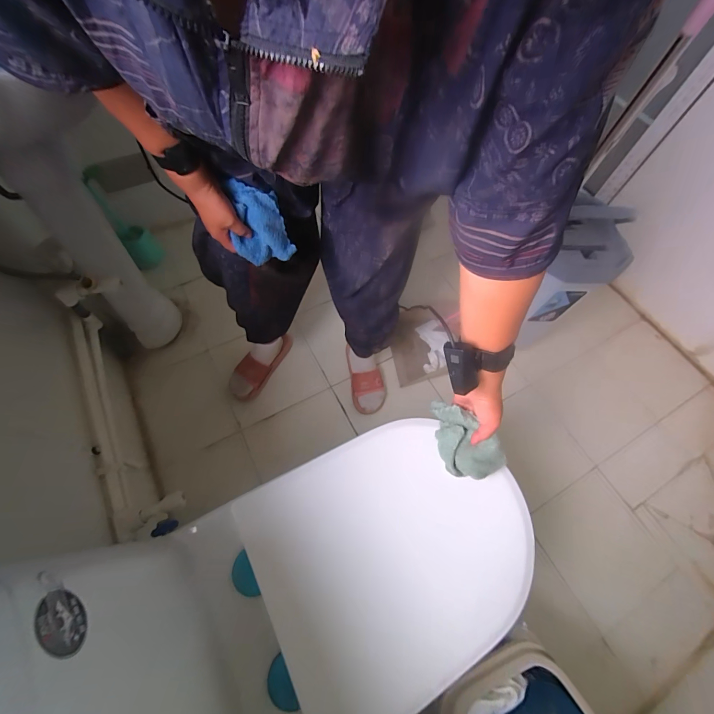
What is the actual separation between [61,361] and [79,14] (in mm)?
825

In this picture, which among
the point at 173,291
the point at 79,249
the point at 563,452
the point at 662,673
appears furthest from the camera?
the point at 173,291

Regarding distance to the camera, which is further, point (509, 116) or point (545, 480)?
point (545, 480)

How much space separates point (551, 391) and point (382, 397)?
61.1 cm

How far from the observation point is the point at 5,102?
41.4cm

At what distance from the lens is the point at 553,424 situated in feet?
3.63

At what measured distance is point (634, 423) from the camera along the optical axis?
1.11m

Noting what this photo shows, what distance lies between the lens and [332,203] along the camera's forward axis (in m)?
0.60

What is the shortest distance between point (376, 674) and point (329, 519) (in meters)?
0.20

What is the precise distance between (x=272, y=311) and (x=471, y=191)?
0.61 m

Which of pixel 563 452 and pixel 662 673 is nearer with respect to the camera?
pixel 662 673

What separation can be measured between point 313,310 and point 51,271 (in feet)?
2.41

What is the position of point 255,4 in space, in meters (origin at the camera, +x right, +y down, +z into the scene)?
(-0.052, -0.181, 0.170)

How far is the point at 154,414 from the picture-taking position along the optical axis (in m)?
1.02

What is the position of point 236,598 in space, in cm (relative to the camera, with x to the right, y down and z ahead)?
(-18.7, 37.3, 51.3)

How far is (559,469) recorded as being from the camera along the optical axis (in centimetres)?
104.3

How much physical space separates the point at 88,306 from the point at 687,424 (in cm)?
187.9

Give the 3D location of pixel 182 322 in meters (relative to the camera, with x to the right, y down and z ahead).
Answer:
(-0.606, -0.119, 1.156)

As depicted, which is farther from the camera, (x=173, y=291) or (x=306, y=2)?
(x=173, y=291)

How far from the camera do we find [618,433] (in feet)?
3.58

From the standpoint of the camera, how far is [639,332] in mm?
1239

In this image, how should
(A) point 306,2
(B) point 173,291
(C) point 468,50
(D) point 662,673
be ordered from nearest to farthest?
(A) point 306,2, (C) point 468,50, (D) point 662,673, (B) point 173,291

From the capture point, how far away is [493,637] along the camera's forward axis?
0.46 metres
